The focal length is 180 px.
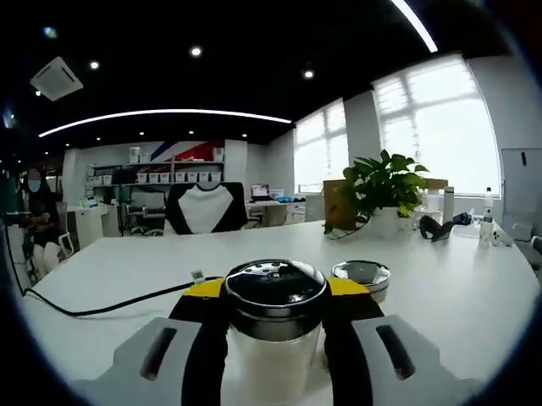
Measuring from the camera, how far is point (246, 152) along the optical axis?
511.2cm

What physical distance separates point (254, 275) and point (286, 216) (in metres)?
2.773

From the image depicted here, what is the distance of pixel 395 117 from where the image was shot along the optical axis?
184.4 centimetres

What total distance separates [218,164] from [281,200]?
93.46 inches

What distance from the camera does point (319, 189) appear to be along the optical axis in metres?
3.454

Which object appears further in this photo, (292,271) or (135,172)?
(135,172)

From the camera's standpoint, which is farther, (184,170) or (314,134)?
(184,170)

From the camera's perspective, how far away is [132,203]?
3338 mm

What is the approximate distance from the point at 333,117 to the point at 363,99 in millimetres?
801

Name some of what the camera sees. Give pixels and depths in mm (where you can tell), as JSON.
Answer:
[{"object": "table", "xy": [457, 288]}, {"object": "seasoning bottle", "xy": [274, 326], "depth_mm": 71}]

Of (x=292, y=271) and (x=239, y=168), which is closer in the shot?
(x=292, y=271)

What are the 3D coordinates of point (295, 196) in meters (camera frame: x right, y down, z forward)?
(0.433, -0.104, 4.181)

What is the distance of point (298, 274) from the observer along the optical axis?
3.96 inches

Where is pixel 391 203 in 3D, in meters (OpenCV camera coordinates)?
(0.470, 0.010, 0.620)

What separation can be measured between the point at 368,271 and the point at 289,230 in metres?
0.759

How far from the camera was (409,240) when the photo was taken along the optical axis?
0.542 metres

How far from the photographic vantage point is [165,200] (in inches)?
148.83

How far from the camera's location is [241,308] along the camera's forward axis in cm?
7.5
